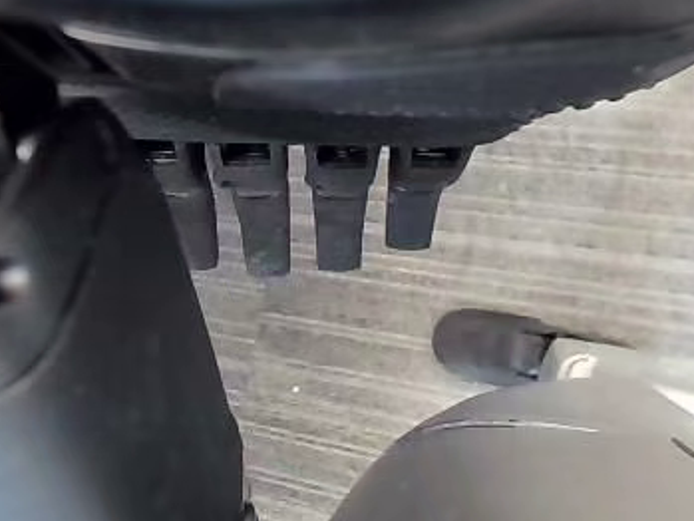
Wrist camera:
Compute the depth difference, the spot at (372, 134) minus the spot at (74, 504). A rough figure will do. 38 millimetres
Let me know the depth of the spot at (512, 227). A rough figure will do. 569 millimetres
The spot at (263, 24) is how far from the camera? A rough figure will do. 55 millimetres
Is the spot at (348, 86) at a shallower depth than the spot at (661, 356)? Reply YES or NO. YES
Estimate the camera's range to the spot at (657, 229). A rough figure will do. 543 millimetres
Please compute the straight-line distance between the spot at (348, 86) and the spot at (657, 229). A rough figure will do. 554 millimetres
